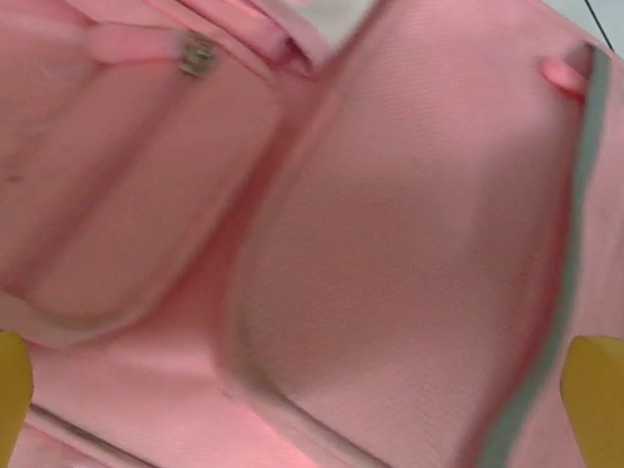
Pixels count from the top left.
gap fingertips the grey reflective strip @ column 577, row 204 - 0.149 m
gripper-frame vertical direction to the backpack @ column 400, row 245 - down
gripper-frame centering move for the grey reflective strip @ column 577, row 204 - right: 0.104 m, down: 0.028 m
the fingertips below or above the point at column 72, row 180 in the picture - below
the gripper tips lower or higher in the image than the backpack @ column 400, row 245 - lower
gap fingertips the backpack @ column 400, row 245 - 0.090 m
